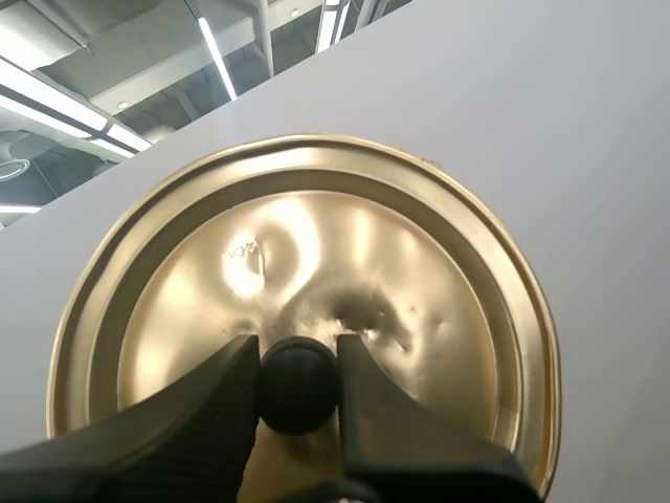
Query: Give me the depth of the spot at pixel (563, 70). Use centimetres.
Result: 43.2 cm.
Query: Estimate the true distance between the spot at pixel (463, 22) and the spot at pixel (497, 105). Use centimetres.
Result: 9.5 cm.
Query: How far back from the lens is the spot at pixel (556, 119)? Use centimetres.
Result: 42.6 cm.
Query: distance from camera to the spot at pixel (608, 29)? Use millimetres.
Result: 436 mm.
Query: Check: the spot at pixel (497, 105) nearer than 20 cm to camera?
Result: No.
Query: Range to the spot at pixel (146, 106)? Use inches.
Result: 73.5 in.
